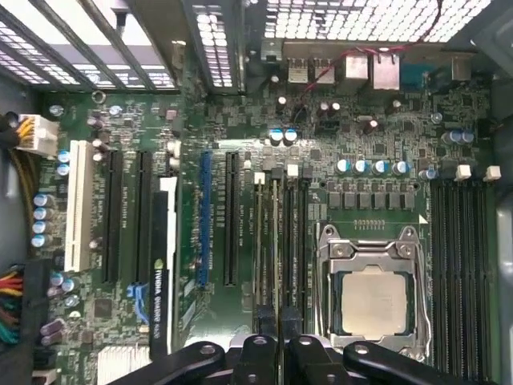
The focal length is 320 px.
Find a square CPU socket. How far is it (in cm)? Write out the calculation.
Position in the image: (374, 302)
Opposite edges: (341, 303), (406, 303)
Size in the image = 406 − 341 = 65 px
Real size ≈ 4.4 cm
Distance from the camera = focal length × real size / size in the image = 320 × 4.4 / 65 = 21.7 cm
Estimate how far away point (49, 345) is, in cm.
21.2
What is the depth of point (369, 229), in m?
0.22
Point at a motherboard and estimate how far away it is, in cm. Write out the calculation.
Position in the image: (309, 210)
Opposite edges: (44, 236), (492, 228)
Size in the image = √((492 − 44)² + (236 − 228)²) = 448 px
Real size ≈ 30.9 cm
Distance from the camera = focal length × real size / size in the image = 320 × 30.9 / 448 = 22.1 cm
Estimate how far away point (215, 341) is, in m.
0.21
